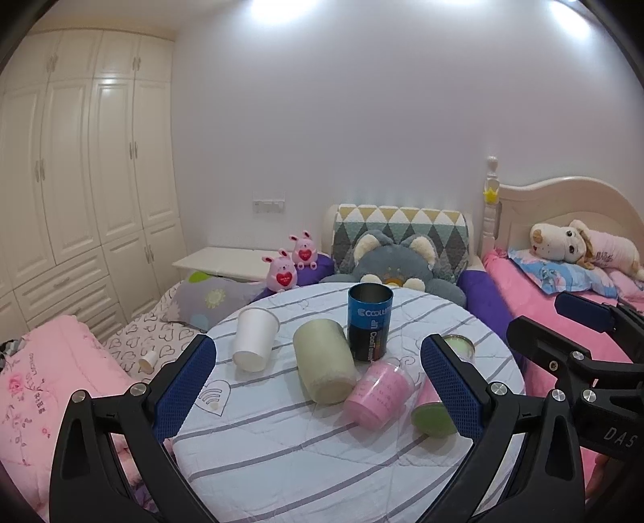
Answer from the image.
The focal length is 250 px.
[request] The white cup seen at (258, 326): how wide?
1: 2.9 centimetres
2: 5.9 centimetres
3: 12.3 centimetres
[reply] 2: 5.9 centimetres
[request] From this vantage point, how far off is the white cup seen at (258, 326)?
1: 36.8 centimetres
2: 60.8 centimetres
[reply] 1: 36.8 centimetres
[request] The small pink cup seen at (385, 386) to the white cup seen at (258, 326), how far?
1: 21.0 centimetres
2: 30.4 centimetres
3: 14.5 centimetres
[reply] 1: 21.0 centimetres
